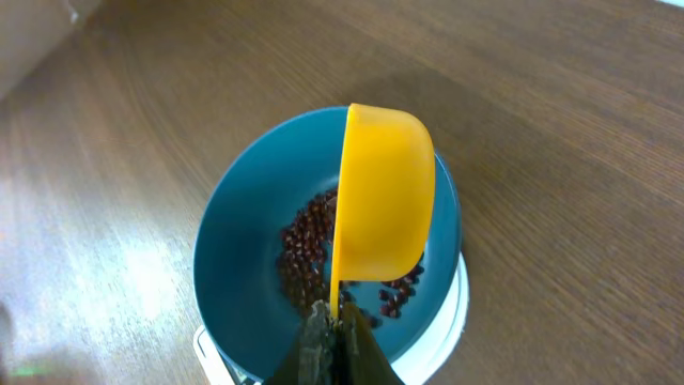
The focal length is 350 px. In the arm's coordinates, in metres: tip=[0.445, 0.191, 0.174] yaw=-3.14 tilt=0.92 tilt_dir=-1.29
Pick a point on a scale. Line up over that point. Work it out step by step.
Scale: pixel (421, 359)
Where the gripper would land: (406, 338)
Offset right in the image: about 0.001 m
Offset up in the image: about -0.011 m
Image right, in the arm's axes = (cos(yaw), sin(yaw)) = (cos(-3.14), sin(-3.14)) = (-1.000, -0.002)
Image up, in the arm's axes = (-sin(yaw), cos(yaw)) = (0.002, -1.000)
Move = offset right * image right + offset up * image up = 0.001 * (-1.000, -0.002) + (-0.011) * (0.002, -1.000) = (-0.001, 0.011) m
Target = tip + move = (0.445, 0.191) + (-0.001, 0.011) = (0.444, 0.202) m
Length of the move = sqrt((-0.001)^2 + 0.011^2) = 0.011 m
Lined up before the move (within 0.02 m)? 0.011 < 0.02, so yes
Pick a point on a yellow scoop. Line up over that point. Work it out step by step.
Yellow scoop: pixel (386, 188)
Where the gripper would land: (406, 338)
Offset right in the image: about 0.016 m, after correcting for the viewing angle (in raw pixels, the point is left of the landing spot)
Offset up in the image: about 0.035 m
Image right, in the arm's axes = (cos(yaw), sin(yaw)) = (cos(-3.14), sin(-3.14)) = (-1.000, -0.002)
Image up, in the arm's axes = (-sin(yaw), cos(yaw)) = (0.002, -1.000)
Move = offset right * image right + offset up * image up = 0.016 * (-1.000, -0.002) + 0.035 * (0.002, -1.000) = (-0.016, -0.035) m
Target = tip + move = (0.445, 0.191) + (-0.016, -0.035) = (0.429, 0.156) m
Length of the move = sqrt((-0.016)^2 + (-0.035)^2) = 0.038 m
Lined up before the move (within 0.02 m)? 0.038 >= 0.02, so no
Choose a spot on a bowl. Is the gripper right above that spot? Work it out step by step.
Bowl: pixel (285, 169)
Where the gripper would land: (406, 338)
Offset right in the image: about -0.086 m
Offset up in the image: about 0.120 m
Image right, in the arm's axes = (cos(yaw), sin(yaw)) = (cos(-3.14), sin(-3.14)) = (-1.000, -0.002)
Image up, in the arm's axes = (-sin(yaw), cos(yaw)) = (0.002, -1.000)
Move = offset right * image right + offset up * image up = -0.086 * (-1.000, -0.002) + 0.120 * (0.002, -1.000) = (0.086, -0.120) m
Target = tip + move = (0.445, 0.191) + (0.086, -0.120) = (0.531, 0.071) m
Length of the move = sqrt(0.086^2 + (-0.120)^2) = 0.148 m
Lined up (within 0.02 m)? 0.148 >= 0.02, so no
